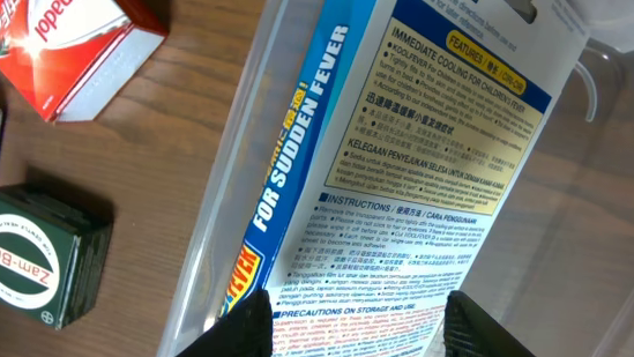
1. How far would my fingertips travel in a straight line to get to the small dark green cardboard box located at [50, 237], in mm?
196 millimeters
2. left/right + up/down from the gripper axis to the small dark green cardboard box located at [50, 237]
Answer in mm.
left: 166 millimeters, down: 39 millimeters
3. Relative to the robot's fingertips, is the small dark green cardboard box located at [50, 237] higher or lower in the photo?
higher
